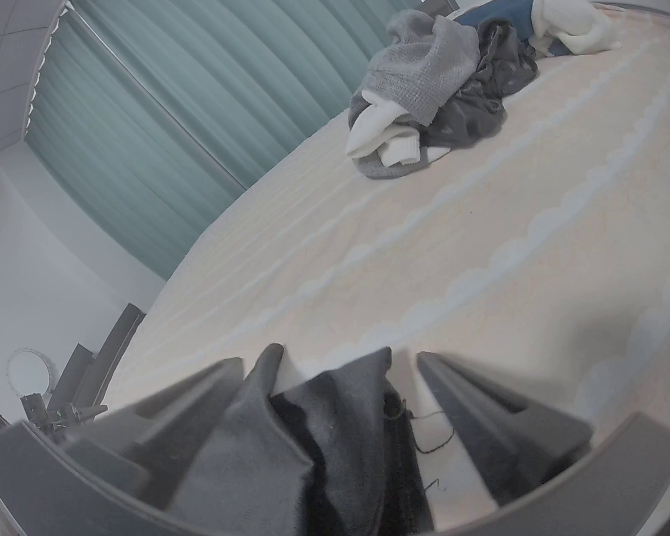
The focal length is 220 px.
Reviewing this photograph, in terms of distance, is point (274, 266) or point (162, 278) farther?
point (162, 278)

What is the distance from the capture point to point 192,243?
70.91 inches

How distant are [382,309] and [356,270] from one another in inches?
1.83

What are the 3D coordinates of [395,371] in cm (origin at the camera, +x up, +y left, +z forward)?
(-5.5, -3.2, 11.1)

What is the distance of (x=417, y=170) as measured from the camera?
0.207 m

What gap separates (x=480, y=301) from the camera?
0.337 ft

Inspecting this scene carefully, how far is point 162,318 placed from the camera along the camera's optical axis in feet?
1.860

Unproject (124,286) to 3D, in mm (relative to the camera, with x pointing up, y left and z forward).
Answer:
(-241, 2100, 1676)

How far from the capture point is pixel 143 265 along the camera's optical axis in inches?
75.38

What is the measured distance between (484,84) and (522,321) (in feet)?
0.801

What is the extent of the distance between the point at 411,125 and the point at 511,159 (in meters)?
0.100

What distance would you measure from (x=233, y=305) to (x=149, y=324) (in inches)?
26.93

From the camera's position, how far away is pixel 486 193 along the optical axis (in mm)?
135

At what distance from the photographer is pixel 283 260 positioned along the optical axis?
27.5 cm

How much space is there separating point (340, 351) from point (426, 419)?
6.7cm

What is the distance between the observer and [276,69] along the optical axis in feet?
3.057

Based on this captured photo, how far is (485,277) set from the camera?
108 mm

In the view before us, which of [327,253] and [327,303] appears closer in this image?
[327,303]

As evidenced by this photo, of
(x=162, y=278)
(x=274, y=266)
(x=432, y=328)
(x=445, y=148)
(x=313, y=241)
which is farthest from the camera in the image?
(x=162, y=278)

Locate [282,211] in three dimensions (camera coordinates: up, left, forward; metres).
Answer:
(0.110, 0.104, 0.424)

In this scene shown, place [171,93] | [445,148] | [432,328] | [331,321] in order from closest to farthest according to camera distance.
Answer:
[432,328], [331,321], [445,148], [171,93]

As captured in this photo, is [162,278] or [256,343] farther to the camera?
[162,278]

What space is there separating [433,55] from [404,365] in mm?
235
